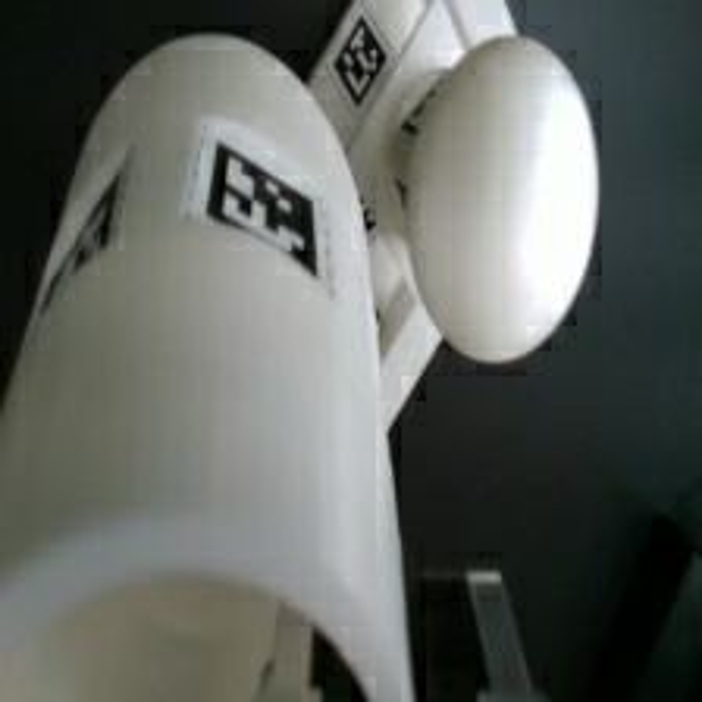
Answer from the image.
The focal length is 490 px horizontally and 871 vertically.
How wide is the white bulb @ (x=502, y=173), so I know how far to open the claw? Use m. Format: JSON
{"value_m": 0.054}
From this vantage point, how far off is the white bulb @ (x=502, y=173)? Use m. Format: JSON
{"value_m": 0.140}
